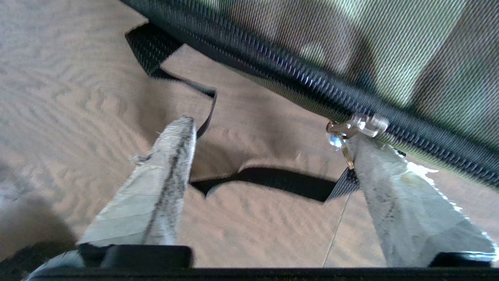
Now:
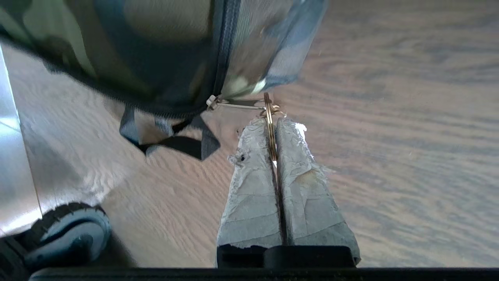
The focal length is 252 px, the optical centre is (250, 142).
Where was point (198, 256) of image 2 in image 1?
out of view
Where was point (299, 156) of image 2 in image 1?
moved
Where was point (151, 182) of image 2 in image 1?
[185, 222]
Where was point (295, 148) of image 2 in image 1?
moved
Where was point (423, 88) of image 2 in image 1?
out of view
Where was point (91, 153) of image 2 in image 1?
[75, 174]
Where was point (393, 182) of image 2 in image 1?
out of view
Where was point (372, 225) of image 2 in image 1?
out of view
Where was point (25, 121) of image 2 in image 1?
out of view
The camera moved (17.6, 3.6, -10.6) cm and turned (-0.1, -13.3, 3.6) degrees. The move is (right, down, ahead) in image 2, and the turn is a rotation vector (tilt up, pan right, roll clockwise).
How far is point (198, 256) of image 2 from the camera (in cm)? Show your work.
Same point in image 1: out of view, so can't triangulate
Depth by eye ≈ 43.6 cm
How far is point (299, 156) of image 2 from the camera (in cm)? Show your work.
Same point in image 1: it moved, so can't triangulate
Depth by eye ≈ 9.6 cm
